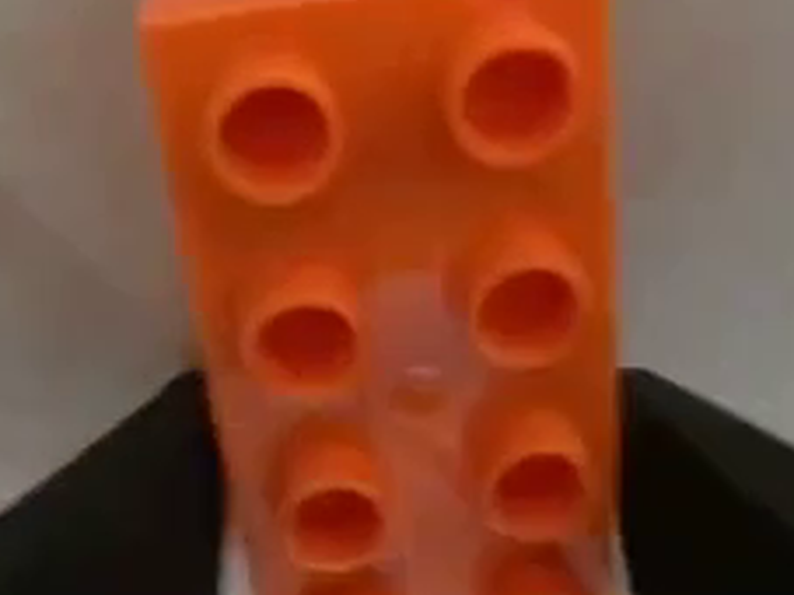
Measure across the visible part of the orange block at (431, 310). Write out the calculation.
Actual size ≈ 3.2 cm
Edges: (202, 343), (614, 284)
Size in the image = sqrt((614 - 202)^2 + (343 - 284)^2) = 416 px
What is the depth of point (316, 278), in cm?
8.3
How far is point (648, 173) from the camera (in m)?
0.107
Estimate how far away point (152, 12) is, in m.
0.079
